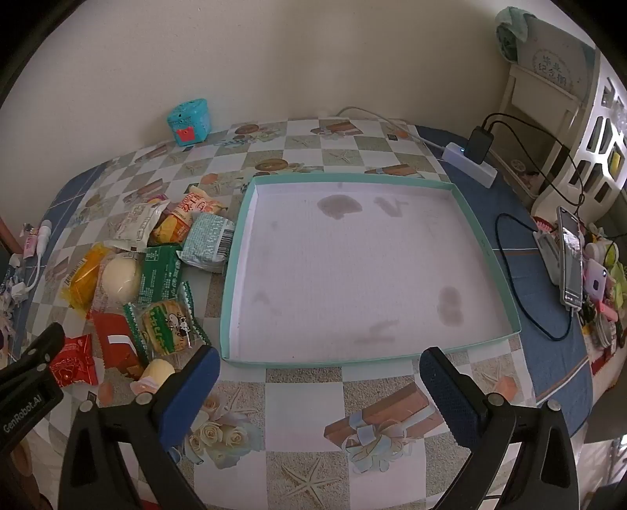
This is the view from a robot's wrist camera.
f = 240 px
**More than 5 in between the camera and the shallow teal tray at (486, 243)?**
Yes

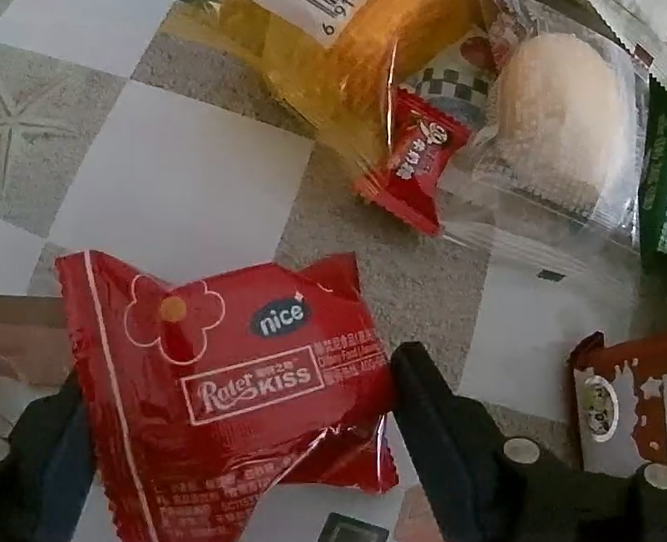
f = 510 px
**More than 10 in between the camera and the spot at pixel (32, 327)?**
No

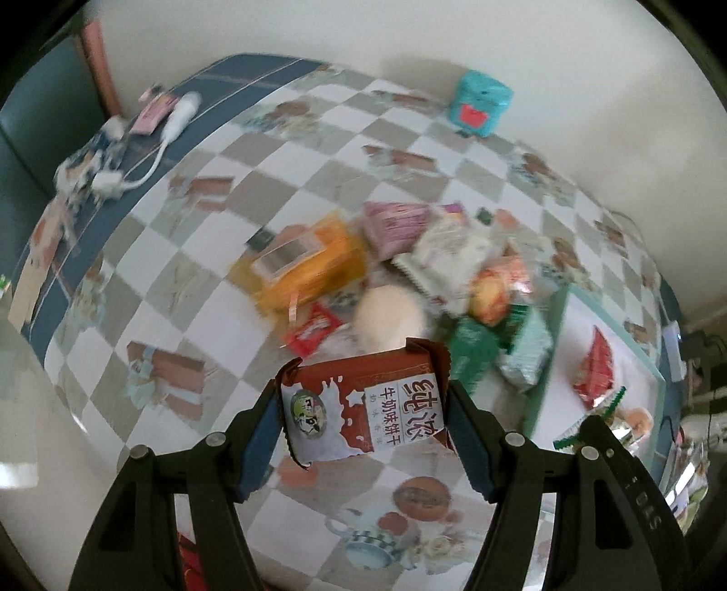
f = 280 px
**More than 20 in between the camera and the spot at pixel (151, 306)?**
No

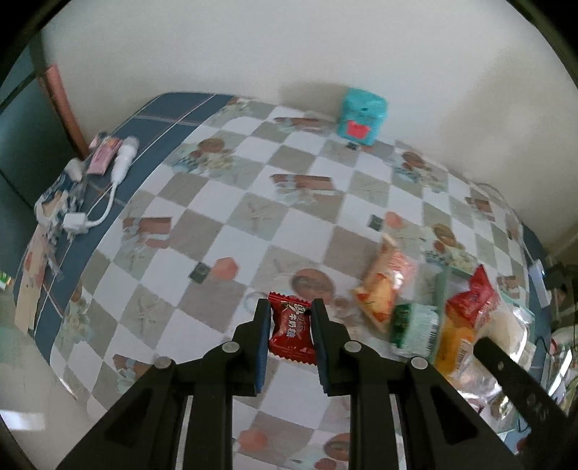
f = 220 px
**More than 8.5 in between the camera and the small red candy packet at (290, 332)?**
No

